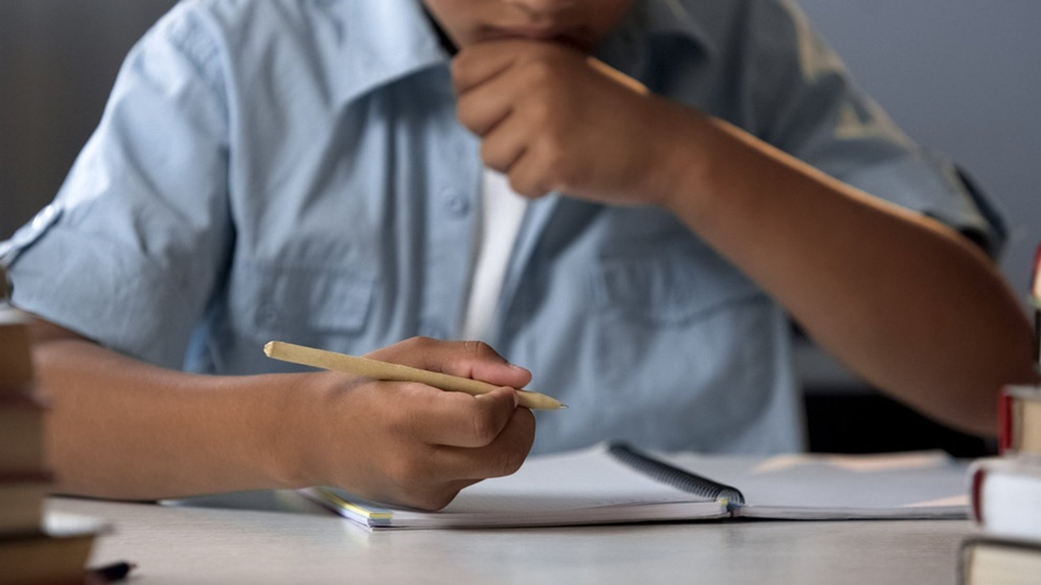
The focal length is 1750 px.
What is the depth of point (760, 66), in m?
1.310
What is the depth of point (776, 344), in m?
1.301
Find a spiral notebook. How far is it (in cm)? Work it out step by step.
Position in the image: (682, 489)
Edge pixels: (307, 494), (963, 479)
Apparent size = √((963 - 307)² + (494 - 479)²) = 656 px
True size ≈ 33.9 cm
Distance = focal length × true size / apparent size = 1750 × 33.9 / 656 = 90.4 cm
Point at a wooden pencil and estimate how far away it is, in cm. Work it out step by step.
Position in the image: (395, 373)
Edge pixels: (264, 348), (565, 406)
Apparent size = √((565 - 264)² + (406 - 348)²) = 307 px
True size ≈ 13.3 cm
Distance = focal length × true size / apparent size = 1750 × 13.3 / 307 = 75.8 cm
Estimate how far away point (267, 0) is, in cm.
122.0
